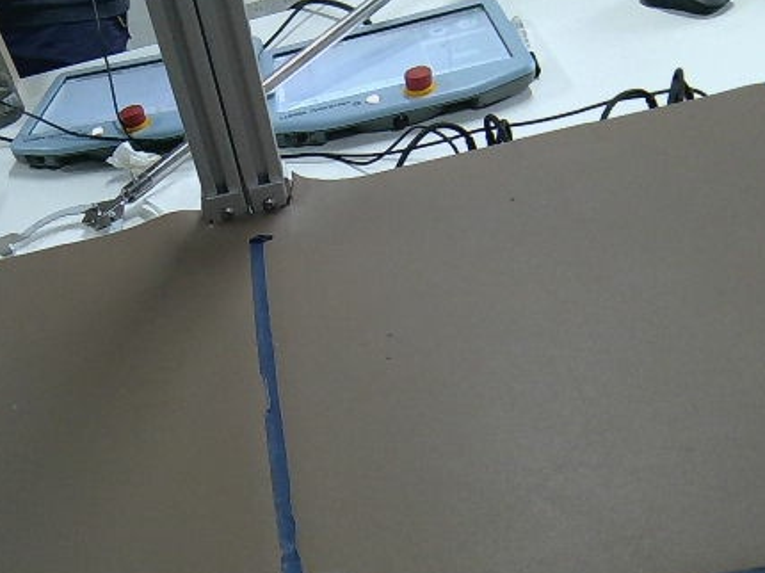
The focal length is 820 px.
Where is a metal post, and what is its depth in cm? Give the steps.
Location: (221, 95)
Endpoints: (178, 107), (261, 85)
Apparent span = sqrt((261 - 178)**2 + (107 - 85)**2) = 86 px
Physical span ~ 5.9 cm
Depth = focal length * physical span / apparent span = 820 * 5.9 / 86 = 56.3 cm
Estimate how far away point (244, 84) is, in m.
0.563
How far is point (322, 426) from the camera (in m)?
0.472
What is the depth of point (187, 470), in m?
0.471
